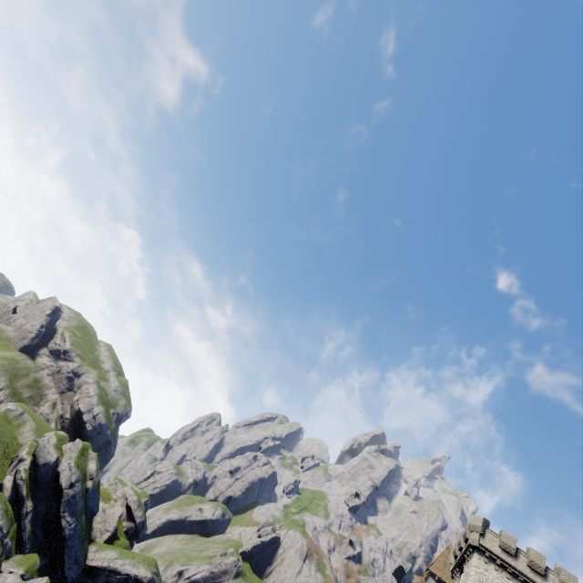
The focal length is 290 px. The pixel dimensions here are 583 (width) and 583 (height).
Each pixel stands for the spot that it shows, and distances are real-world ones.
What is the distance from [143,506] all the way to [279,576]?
137 ft

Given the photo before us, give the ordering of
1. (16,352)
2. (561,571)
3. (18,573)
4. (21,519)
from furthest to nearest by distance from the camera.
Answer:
(16,352) > (21,519) > (18,573) > (561,571)

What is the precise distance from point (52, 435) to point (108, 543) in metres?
18.9

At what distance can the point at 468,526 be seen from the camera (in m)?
35.2

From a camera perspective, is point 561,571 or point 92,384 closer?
point 561,571

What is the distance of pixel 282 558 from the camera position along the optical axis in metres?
73.6

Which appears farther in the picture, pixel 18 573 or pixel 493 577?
pixel 18 573

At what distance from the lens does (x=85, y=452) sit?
45281mm

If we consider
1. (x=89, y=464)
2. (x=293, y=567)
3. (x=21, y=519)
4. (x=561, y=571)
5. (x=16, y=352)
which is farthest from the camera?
(x=293, y=567)

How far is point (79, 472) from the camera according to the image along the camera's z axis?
42.1 metres

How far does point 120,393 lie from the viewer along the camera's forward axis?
7338 centimetres

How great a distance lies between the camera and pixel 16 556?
36438 millimetres

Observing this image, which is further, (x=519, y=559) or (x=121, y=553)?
(x=121, y=553)

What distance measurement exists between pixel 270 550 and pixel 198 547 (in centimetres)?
1874

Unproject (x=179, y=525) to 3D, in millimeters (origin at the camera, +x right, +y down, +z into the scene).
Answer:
(-28878, 60468, 75438)

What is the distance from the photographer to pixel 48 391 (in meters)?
62.6

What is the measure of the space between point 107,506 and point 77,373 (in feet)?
103

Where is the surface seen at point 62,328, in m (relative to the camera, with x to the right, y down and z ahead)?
(-57.18, 9.21, 72.75)

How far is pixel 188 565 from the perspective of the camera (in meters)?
58.3

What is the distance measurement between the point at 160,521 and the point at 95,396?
36.4m

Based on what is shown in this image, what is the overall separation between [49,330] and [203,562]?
6314 cm

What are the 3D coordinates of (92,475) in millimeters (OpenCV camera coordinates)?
(-30108, 27765, 44094)

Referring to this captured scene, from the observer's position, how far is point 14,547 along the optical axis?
36.4 metres
